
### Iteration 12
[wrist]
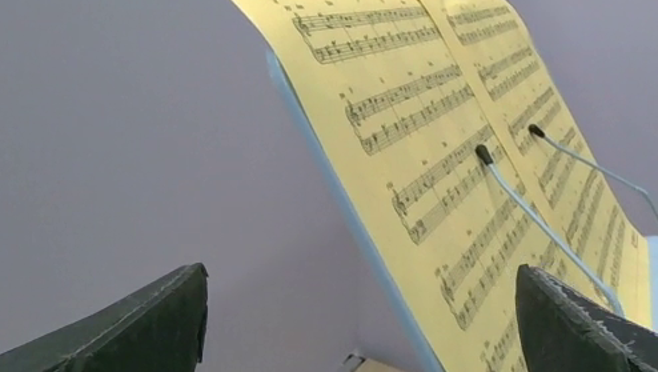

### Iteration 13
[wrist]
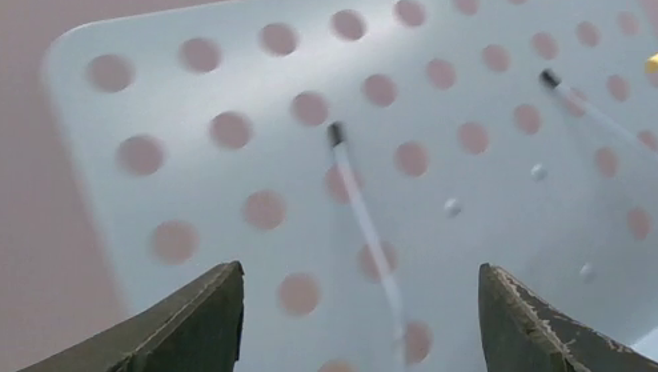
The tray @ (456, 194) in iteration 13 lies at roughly 31.0 cm from the camera.
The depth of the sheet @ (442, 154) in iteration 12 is 28.0 cm.
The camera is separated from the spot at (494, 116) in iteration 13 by 33.8 cm.
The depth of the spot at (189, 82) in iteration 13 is 28.9 cm.
